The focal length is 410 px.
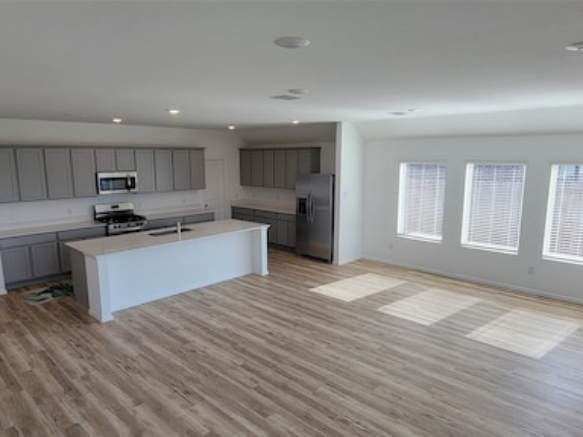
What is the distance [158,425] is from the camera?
3049 millimetres

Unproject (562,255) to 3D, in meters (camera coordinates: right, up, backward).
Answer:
(3.70, -0.51, -5.66)

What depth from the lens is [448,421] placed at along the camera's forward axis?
309cm

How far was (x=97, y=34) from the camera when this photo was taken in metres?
1.91

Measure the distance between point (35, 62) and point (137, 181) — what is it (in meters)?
5.10

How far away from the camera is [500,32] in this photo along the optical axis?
1906 millimetres

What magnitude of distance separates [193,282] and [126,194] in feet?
8.57

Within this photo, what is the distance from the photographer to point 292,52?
2260mm

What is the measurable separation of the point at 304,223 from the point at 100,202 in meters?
3.66

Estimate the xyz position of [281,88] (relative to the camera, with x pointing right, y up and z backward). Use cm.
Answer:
(-8, 107, -341)

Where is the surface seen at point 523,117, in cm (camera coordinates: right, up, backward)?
(288, 126, -516)

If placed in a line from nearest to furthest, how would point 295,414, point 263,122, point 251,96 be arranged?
point 295,414 < point 251,96 < point 263,122

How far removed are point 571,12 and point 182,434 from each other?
3285 mm

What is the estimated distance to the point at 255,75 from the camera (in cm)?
286

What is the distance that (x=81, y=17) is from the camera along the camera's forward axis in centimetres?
168

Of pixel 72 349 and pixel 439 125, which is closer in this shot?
pixel 72 349

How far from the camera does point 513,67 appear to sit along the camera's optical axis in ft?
8.63

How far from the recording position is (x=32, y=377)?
3678 mm

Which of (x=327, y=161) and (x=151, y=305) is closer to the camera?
(x=151, y=305)

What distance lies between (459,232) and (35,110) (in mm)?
6125

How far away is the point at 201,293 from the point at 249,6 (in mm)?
4843

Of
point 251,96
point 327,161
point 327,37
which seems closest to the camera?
point 327,37

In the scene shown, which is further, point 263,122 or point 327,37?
point 263,122
